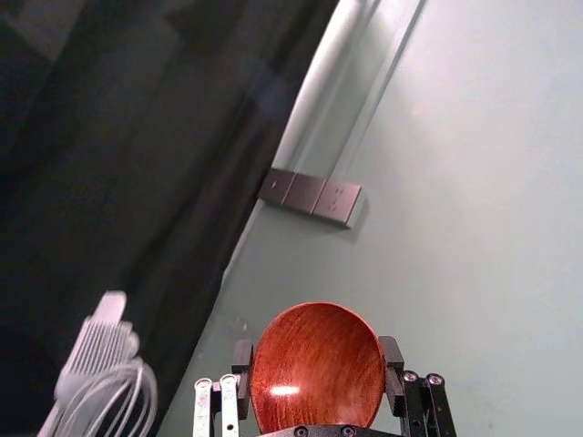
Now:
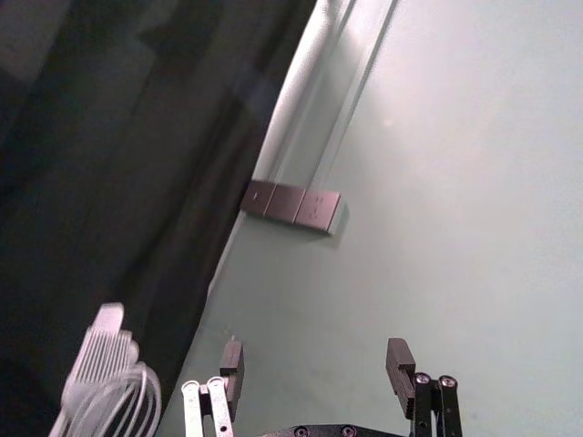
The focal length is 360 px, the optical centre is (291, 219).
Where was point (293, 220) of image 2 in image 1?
[311, 211]
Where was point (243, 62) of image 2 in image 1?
[268, 45]
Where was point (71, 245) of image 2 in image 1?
[88, 225]
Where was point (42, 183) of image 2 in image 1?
[62, 162]
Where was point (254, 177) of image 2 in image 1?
[274, 166]
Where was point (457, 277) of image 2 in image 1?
[481, 279]
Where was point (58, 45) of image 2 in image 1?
[81, 22]
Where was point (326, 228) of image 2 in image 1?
[345, 220]
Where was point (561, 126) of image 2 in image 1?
out of view
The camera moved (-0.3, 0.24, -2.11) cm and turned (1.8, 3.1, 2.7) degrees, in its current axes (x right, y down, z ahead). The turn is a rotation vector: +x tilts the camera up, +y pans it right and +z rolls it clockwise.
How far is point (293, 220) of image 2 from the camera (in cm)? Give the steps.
Same point in image 1: (311, 211)
Lens distortion: small
With the camera's turn undone = (311, 211) rotated by (-1.8, -3.1, -2.7) degrees = (291, 222)
Disparity in x = 291 − 293 = -2 px, too small to triangulate
Depth ≈ 80.2 cm
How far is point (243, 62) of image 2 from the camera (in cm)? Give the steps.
Same point in image 1: (268, 45)
Lens distortion: small
With the camera's turn undone = (268, 45) rotated by (-1.8, -3.1, -2.7) degrees = (241, 60)
Disparity in x = 241 − 243 = -2 px, too small to triangulate
Depth ≈ 90.6 cm
